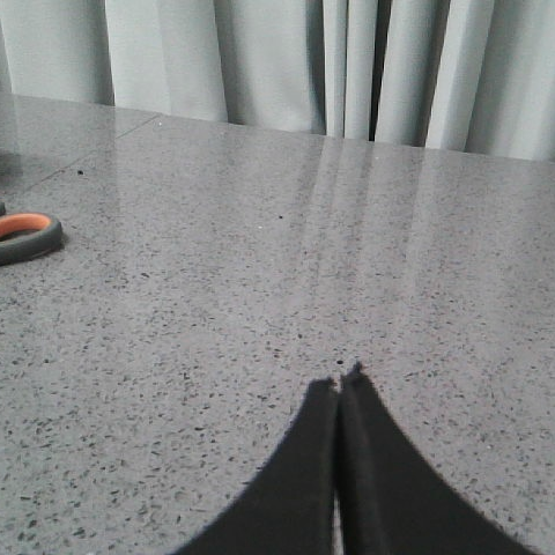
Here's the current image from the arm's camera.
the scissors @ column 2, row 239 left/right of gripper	left
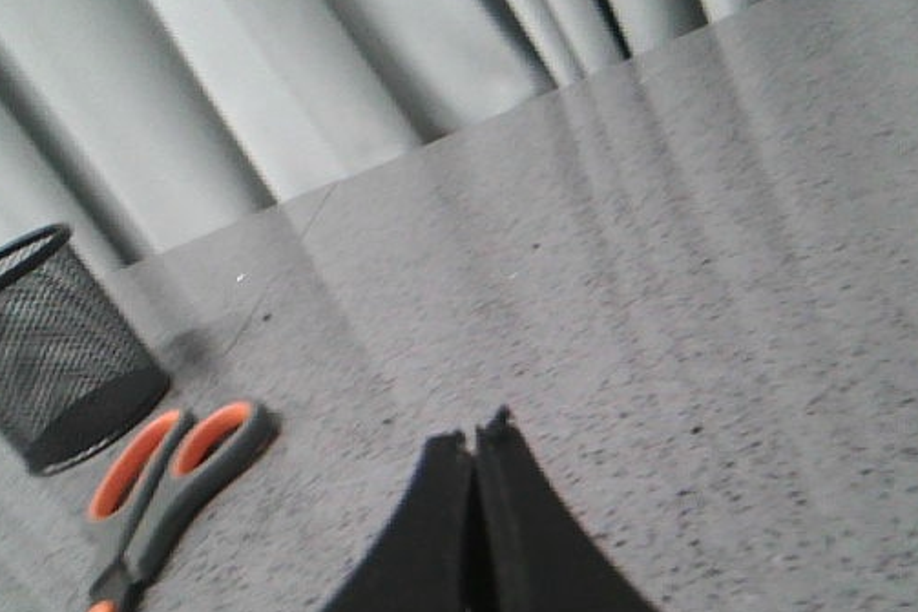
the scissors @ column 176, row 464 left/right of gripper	left
